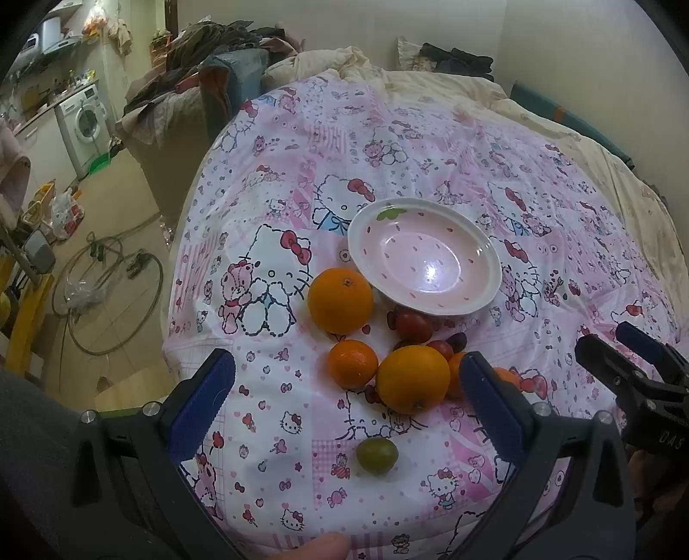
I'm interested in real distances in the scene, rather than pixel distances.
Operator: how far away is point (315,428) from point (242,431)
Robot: 2.3 inches
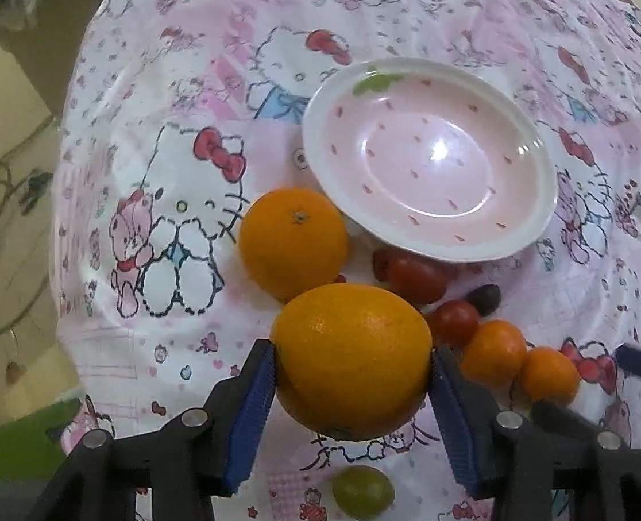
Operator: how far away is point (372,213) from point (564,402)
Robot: 6.8 inches
